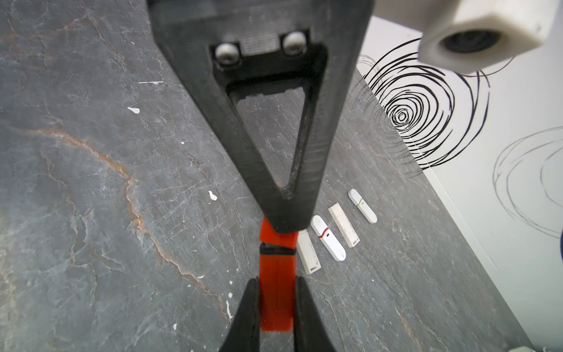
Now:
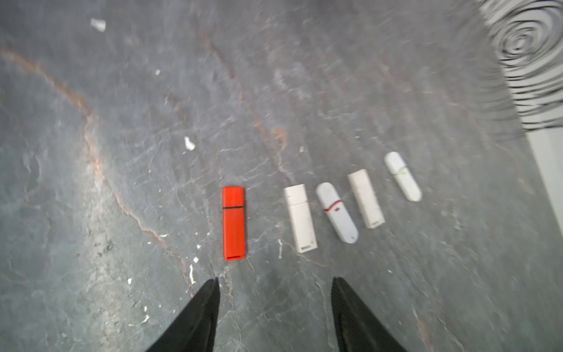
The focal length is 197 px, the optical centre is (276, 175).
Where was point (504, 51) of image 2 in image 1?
[395, 121]
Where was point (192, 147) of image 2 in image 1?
[215, 198]
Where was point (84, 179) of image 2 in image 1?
[127, 235]
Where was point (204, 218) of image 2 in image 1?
[232, 256]
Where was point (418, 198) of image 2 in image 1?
[375, 220]
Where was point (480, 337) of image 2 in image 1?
[443, 323]
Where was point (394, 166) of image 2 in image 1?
[356, 199]
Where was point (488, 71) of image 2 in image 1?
[390, 133]
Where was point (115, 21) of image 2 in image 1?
[147, 107]
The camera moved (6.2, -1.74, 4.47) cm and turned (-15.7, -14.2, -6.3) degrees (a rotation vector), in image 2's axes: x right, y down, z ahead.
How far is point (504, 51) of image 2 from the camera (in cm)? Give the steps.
Match in image 1: (395, 121)
Lens distortion: small, but non-square pixels can throw off triangulation
Depth ≈ 36.2 cm
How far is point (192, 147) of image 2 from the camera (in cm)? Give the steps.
Match in image 1: (215, 198)
Lens distortion: small
Without the rotation = (215, 198) rotated by (15.7, 14.2, 6.3) degrees = (266, 140)
Disparity in x = 266 - 192 = 74 px
Pixels from centre = 266 - 276 = -10 px
Depth = (focal length × move right - pixels from centre × move ahead) / disparity = (197 × 6.2 - (-10) × 4.47) / 74 = (1221.4 - (-44.7)) / 74 = 1266.1 / 74 = 17.1 cm
